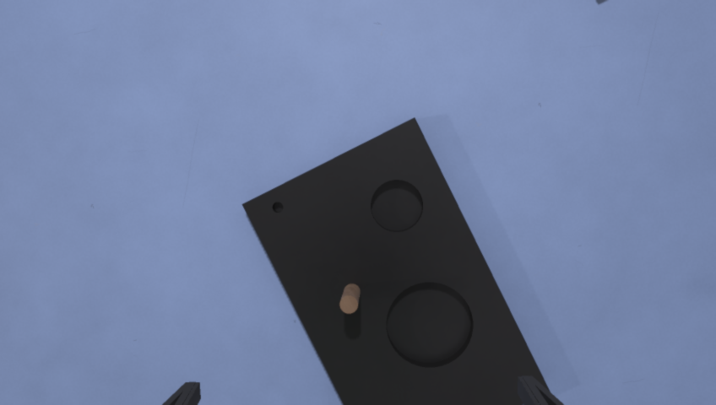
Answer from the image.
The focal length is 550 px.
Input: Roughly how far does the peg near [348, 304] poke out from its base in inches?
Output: 1
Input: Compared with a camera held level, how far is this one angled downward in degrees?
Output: 86
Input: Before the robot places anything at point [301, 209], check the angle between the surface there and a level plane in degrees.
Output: 0
